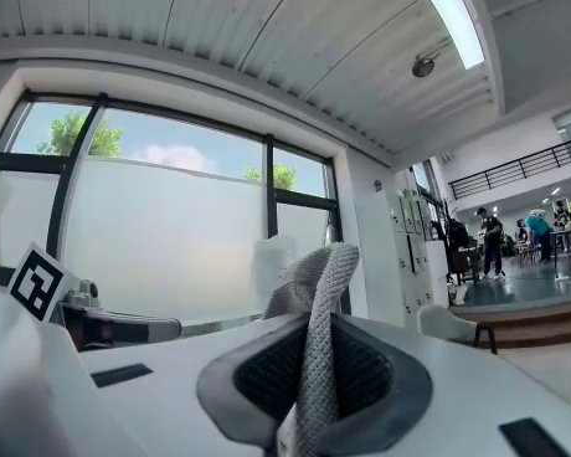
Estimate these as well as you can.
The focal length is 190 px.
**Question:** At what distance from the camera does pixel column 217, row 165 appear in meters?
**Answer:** 1.68 m

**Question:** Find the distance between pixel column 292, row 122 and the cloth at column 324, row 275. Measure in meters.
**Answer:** 2.04 m

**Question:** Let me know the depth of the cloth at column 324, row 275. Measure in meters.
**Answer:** 0.10 m

